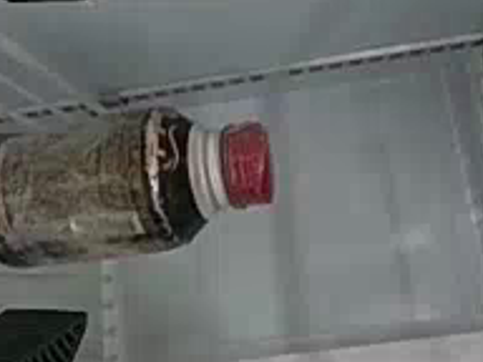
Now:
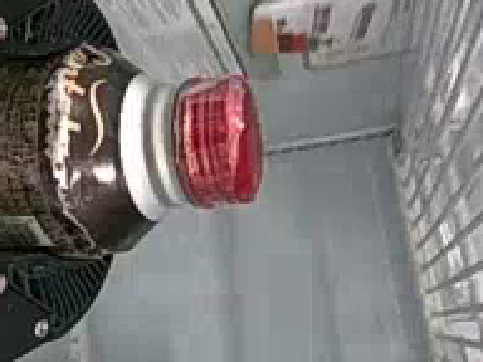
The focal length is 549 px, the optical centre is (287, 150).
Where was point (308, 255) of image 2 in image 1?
[376, 187]
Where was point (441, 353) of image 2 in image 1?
out of view
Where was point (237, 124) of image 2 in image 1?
moved
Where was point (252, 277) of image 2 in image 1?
[311, 212]
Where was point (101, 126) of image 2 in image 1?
moved
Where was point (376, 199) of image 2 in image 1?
[456, 124]
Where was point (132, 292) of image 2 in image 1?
hidden
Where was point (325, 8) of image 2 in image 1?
out of view
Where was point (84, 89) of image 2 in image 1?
moved
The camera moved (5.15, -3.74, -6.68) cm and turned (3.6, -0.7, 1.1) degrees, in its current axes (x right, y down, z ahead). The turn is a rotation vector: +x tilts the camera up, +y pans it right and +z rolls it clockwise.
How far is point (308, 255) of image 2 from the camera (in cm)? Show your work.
Same point in image 1: (376, 187)
Lens distortion: small
Without the rotation = (376, 187) rotated by (-3.6, 0.7, -1.1) degrees = (385, 220)
Shift in x = 385 - 308 = 77 px
Pixels from centre = 385 - 287 = 98 px
Depth = (focal length · move right - pixels from centre · move ahead) / shift = (549 · 5.15 - 98 · (-6.68)) / 77 = (2827.35 - (-654.64)) / 77 = 3481.99 / 77 = 45.2 cm
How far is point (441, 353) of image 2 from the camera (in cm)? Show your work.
Same point in image 1: out of view, so can't triangulate
Estimated depth ≈ 39.0 cm
